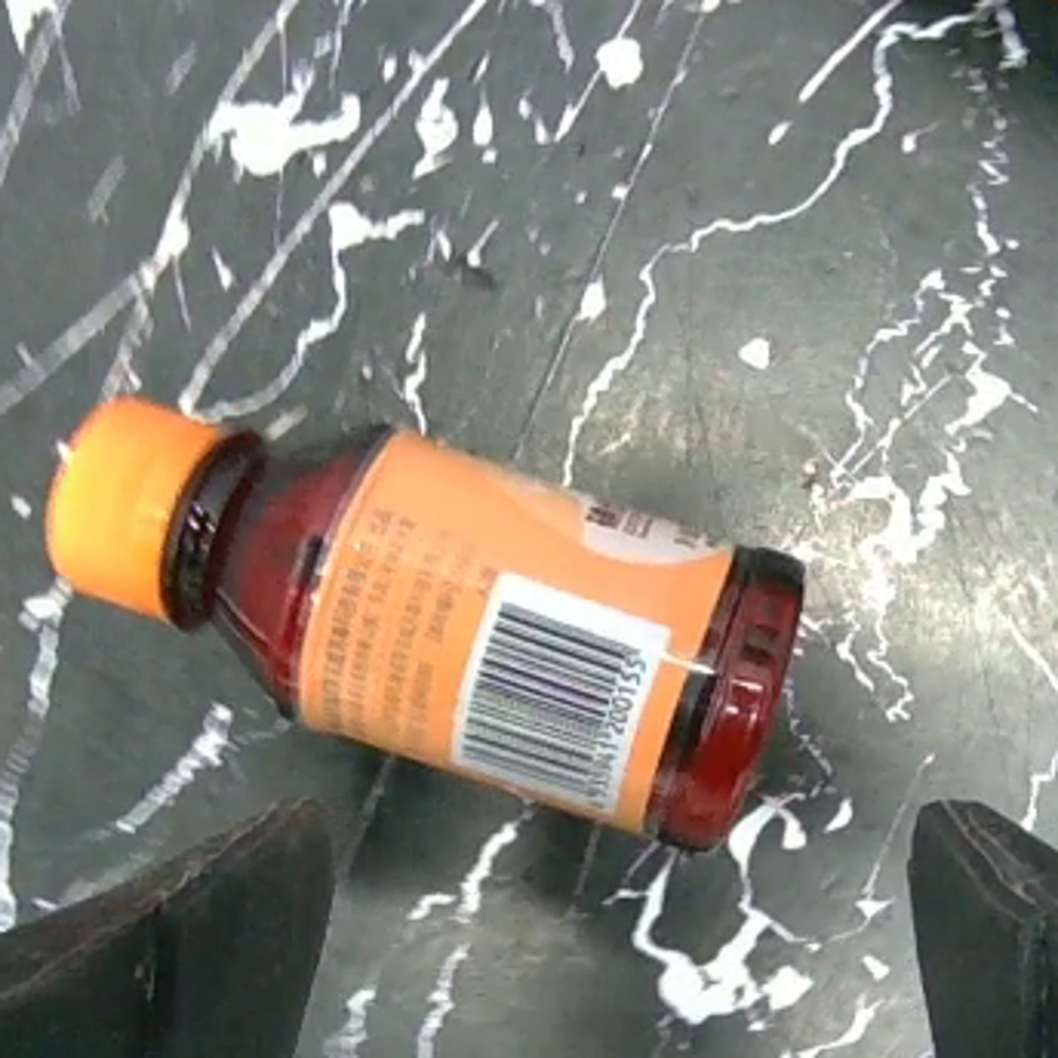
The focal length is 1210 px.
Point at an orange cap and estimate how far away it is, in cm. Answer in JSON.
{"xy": [139, 450], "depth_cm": 15.8}
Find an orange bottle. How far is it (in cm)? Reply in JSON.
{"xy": [548, 644], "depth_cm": 15.1}
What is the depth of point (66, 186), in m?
0.18
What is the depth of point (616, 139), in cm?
18.5
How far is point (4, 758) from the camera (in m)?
0.20
